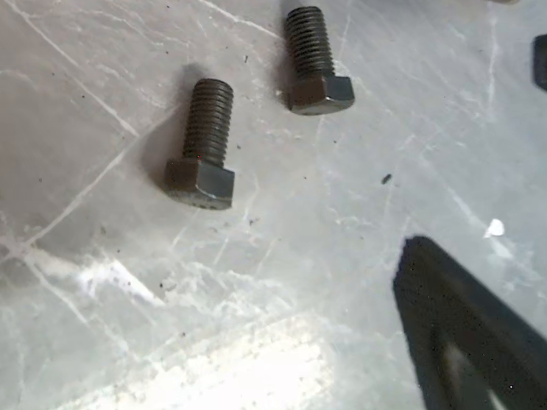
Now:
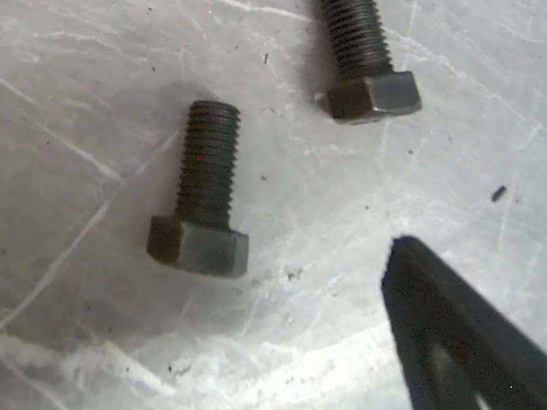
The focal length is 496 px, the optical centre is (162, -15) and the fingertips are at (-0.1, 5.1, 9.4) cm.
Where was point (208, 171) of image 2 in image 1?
[214, 128]
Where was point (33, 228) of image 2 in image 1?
[65, 163]
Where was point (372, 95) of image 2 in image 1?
[325, 88]
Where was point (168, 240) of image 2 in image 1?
[186, 173]
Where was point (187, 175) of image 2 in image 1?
[194, 133]
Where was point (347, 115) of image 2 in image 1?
[306, 102]
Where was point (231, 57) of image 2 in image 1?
[222, 53]
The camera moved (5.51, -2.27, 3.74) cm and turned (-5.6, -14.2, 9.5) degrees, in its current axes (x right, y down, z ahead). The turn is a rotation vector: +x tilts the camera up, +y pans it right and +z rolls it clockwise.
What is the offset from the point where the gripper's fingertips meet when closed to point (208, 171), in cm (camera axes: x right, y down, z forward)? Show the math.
Same point in image 1: (214, 128)
Lens distortion: small
With the camera's turn undone = (214, 128) rotated by (5.6, 14.2, -9.5) degrees = (362, 63)
Parallax in x = 362 - 208 = 154 px
Pixels from centre = 362 - 162 = 200 px
Depth = (focal length * move right - pixels from centre * move ahead) / parallax = (496 * 5.51 - 200 * 3.74) / 154 = (2732.96 - 748) / 154 = 1984.96 / 154 = 12.9 cm
Right of the camera: about 1.2 cm
Down from the camera: about 4.5 cm
From the fingertips = (right, down, depth) - fingertips = (1.2, 4.5, 12.9) - (-0.1, 5.1, 9.4) = (1.3, -0.6, 3.5) cm
Is that point where the fingertips would close? no
